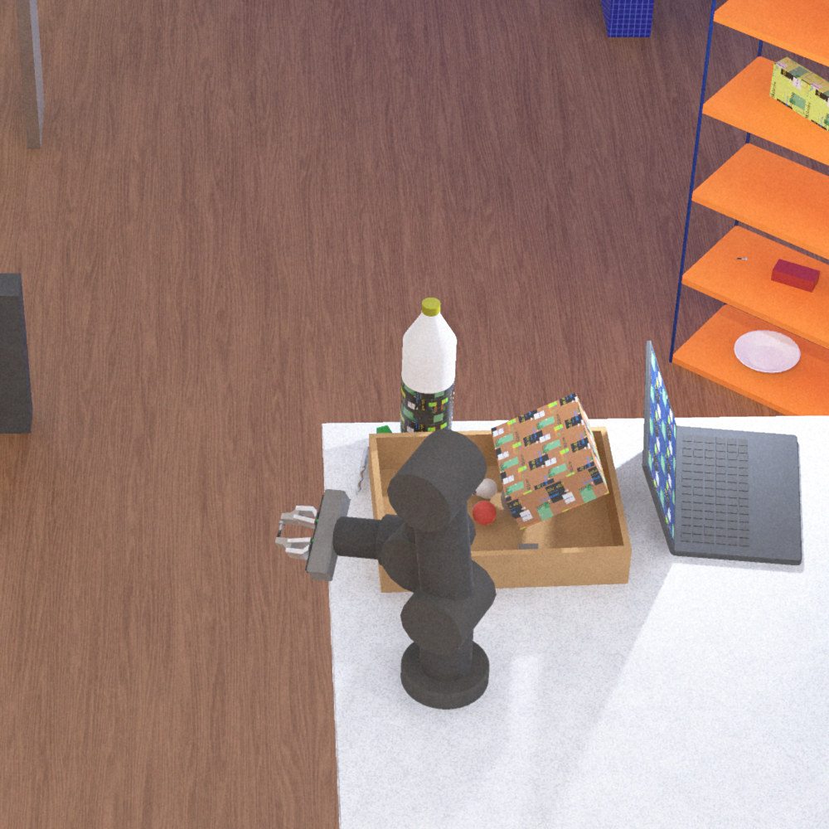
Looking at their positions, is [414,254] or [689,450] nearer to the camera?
[689,450]

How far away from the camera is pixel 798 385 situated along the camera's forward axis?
19.700ft

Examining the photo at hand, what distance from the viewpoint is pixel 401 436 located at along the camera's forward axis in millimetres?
4480

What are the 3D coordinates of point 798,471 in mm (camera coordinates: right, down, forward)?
(649, 96, 4539)

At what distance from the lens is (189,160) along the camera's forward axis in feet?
21.663

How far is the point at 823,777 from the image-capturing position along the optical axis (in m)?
4.041

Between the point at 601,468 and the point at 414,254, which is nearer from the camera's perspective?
the point at 601,468

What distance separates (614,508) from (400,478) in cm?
62.7

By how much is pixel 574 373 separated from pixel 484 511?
167.2 cm

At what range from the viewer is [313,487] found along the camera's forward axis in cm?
572.7

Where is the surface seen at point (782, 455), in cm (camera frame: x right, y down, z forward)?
(62.6, 7.0, 456.6)

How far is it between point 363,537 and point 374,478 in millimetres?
328

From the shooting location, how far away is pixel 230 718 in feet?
17.144

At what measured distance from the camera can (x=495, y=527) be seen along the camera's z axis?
4425 millimetres

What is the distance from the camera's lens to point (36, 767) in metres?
5.117

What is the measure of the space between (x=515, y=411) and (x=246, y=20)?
1681 millimetres

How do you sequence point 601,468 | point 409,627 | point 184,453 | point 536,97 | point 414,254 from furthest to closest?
point 536,97 > point 414,254 > point 184,453 > point 601,468 > point 409,627
